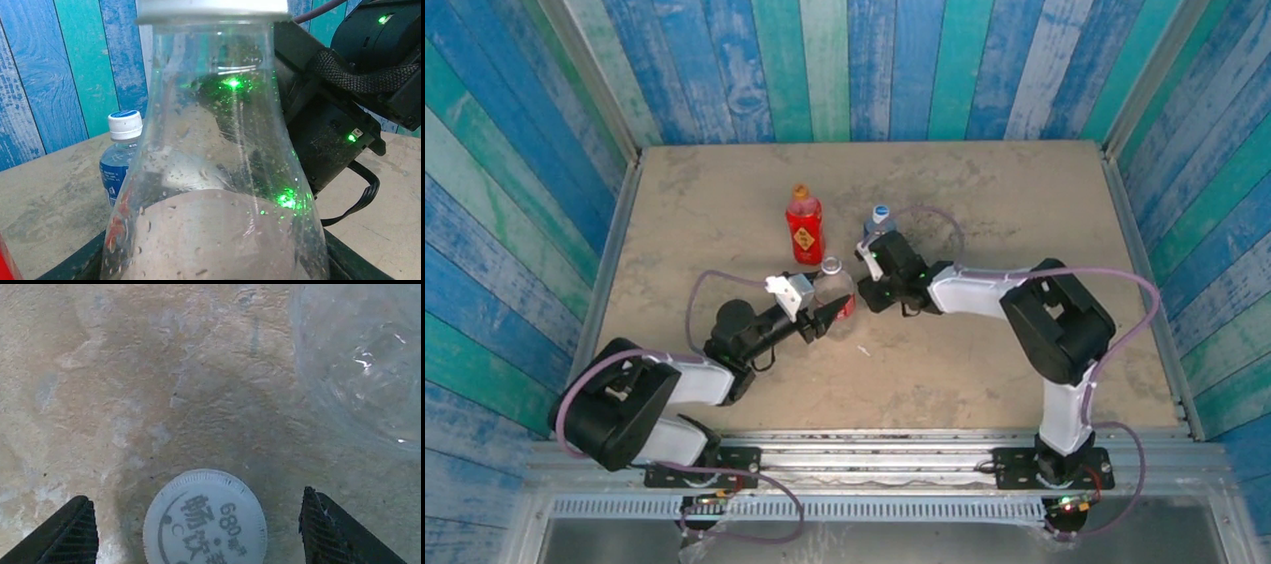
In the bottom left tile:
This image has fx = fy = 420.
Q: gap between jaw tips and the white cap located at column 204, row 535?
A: 0.4 centimeters
